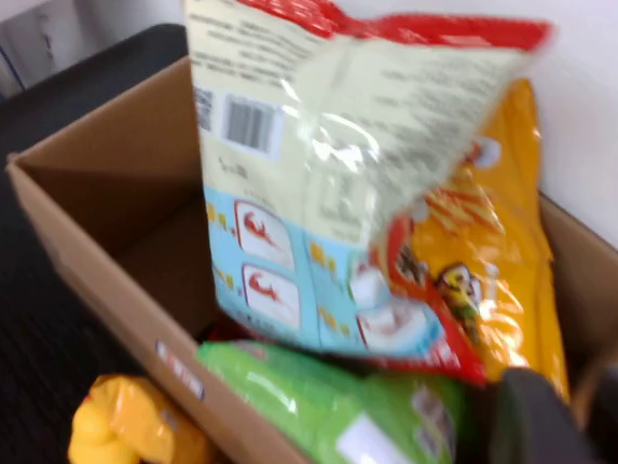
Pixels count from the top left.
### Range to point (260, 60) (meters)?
Maybe 0.254 meters.

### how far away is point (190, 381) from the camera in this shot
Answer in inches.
13.8 inches or so.

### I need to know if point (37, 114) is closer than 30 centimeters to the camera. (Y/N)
N

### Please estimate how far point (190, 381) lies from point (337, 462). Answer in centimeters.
Roughly 10.4 centimeters in a straight line.

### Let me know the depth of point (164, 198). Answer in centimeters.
Depth: 50.5 centimeters.

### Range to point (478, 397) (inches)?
It's 15.2 inches away.

